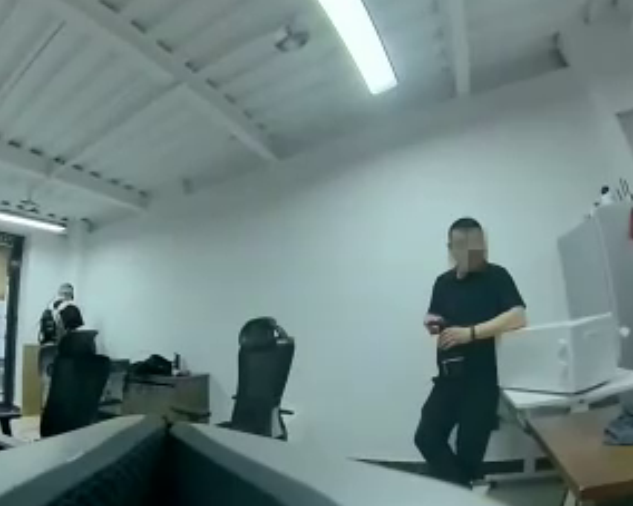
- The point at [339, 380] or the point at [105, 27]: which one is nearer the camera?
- the point at [105, 27]
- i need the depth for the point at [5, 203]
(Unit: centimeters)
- 299 cm
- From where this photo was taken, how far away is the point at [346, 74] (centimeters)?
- 253 cm
